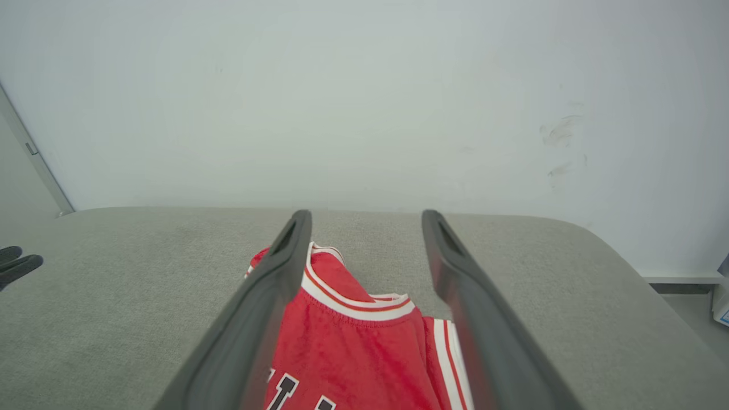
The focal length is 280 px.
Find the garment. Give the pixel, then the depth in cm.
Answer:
(353, 341), 22.8 cm

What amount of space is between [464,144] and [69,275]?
73.5cm

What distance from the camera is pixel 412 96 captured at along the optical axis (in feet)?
1.914

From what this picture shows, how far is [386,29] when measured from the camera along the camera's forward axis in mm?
535

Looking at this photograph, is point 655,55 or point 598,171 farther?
point 598,171

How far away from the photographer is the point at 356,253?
0.402 meters

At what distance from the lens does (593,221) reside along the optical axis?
668 millimetres

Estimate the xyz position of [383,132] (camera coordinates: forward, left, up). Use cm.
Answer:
(62.6, -4.5, 15.5)

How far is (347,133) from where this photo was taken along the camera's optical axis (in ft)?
2.089

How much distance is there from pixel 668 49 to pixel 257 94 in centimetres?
82.9

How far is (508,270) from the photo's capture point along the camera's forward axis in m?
0.367

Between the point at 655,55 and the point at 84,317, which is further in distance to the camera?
the point at 655,55

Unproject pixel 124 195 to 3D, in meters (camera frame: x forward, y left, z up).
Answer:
(0.804, 0.715, 0.017)

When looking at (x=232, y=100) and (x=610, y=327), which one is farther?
(x=232, y=100)

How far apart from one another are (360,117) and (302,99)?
0.134 meters

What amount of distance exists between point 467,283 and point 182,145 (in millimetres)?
813

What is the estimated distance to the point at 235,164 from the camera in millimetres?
708

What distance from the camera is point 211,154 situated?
70.2cm
